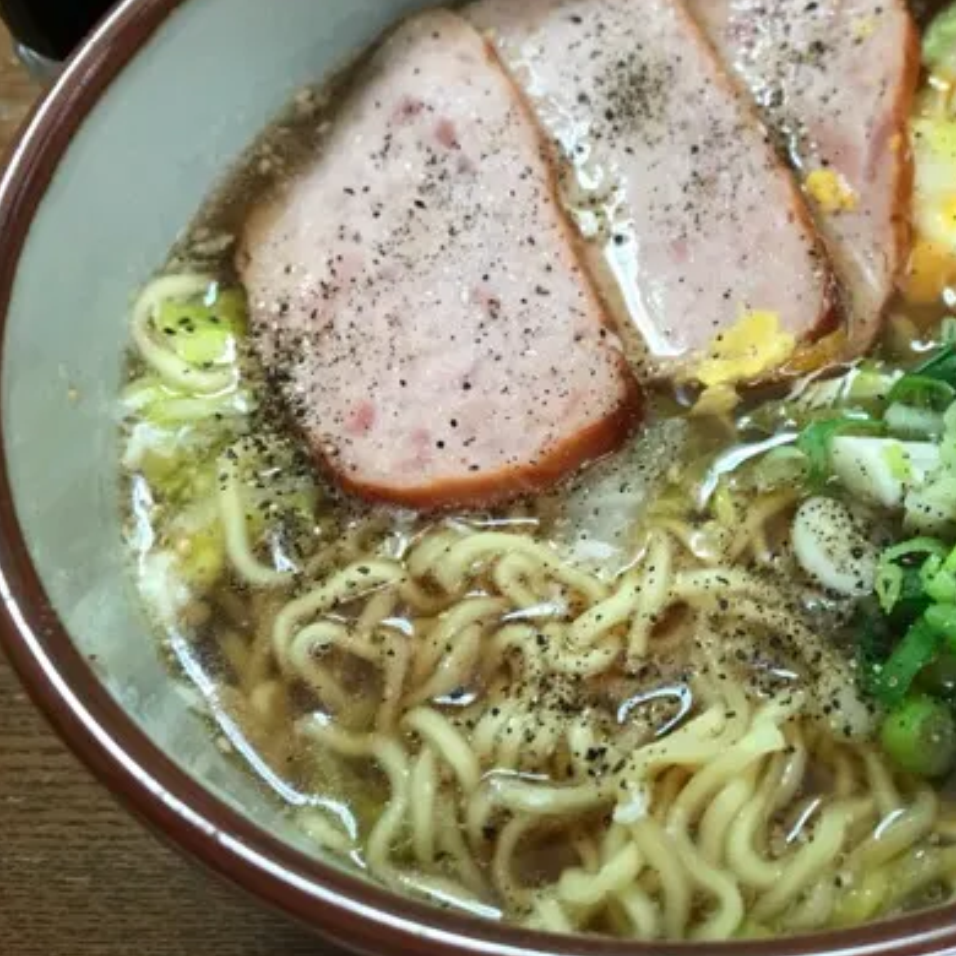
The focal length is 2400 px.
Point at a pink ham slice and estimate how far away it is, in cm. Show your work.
Position in the image: (435, 288)
Opposite edges: (386, 42), (479, 503)
Size in pixels = √((479 − 386)² + (503 − 42)²) = 470 px
Physical size ≈ 6.5 cm
Distance from the camera = focal length × physical size ÷ size in pixels = 2400 × 6.5 ÷ 470 = 33.2 cm
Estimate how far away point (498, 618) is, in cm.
30.7
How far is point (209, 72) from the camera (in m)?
0.331
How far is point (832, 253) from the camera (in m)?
0.337
